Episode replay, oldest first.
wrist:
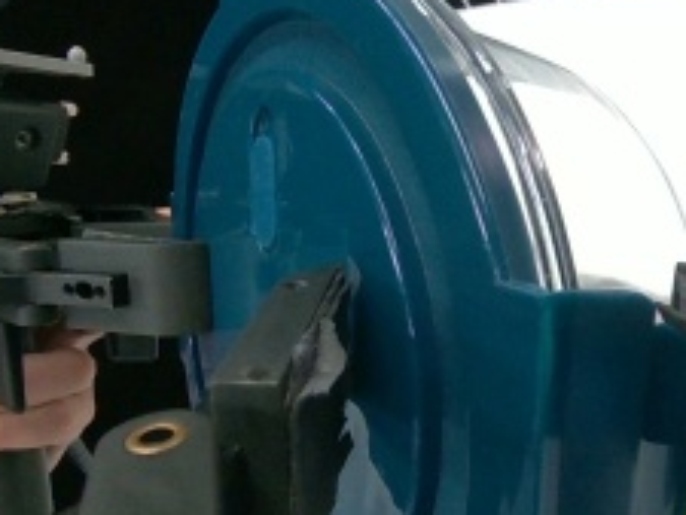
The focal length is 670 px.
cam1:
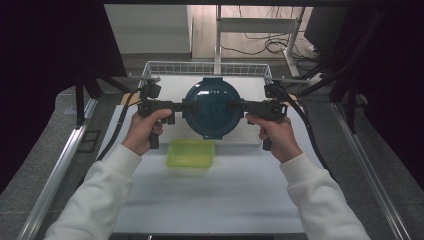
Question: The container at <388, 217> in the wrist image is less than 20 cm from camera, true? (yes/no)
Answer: Yes.

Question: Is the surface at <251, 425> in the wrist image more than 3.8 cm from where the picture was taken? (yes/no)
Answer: Yes.

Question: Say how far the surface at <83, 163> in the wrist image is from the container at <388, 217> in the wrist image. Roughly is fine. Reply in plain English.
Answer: About 117 cm apart.

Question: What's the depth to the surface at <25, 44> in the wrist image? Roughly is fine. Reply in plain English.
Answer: Roughly 107 cm.

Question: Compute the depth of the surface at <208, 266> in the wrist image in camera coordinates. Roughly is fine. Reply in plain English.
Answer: Close to 19 cm.

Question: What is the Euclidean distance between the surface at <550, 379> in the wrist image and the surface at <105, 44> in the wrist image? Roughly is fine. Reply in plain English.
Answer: Roughly 119 cm in a straight line.

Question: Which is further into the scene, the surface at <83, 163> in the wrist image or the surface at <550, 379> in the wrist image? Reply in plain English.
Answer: The surface at <83, 163> in the wrist image is farther.

